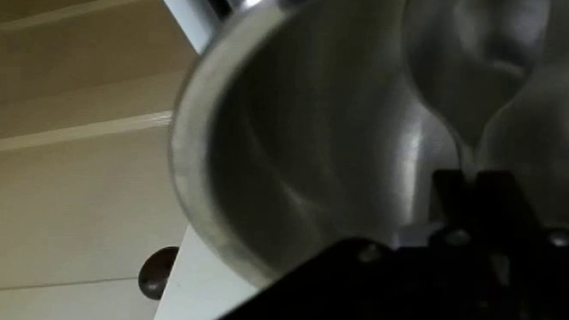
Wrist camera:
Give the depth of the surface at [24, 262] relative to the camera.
82.8 cm
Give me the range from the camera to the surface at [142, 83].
101.0 cm
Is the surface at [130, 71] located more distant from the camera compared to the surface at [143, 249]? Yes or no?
Yes
